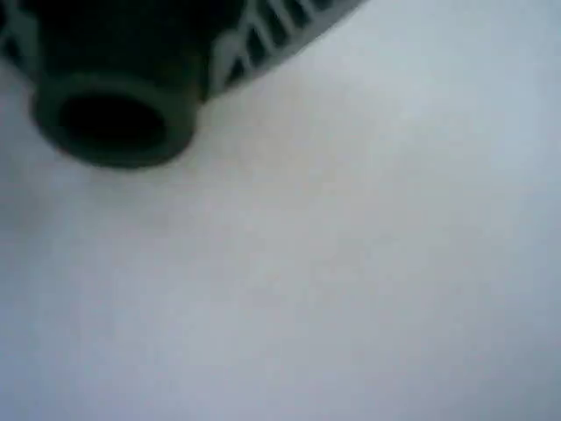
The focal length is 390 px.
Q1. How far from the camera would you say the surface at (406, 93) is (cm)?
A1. The camera is 12.3cm from the surface at (406, 93).

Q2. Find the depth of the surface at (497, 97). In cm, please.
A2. About 12.2cm.

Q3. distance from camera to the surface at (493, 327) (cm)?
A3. Its depth is about 16.2cm.

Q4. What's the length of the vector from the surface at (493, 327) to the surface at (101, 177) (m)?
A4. Just about 0.162m.

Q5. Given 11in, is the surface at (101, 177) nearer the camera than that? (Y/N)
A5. Y

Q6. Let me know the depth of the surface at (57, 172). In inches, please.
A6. About 5.4in from the camera.

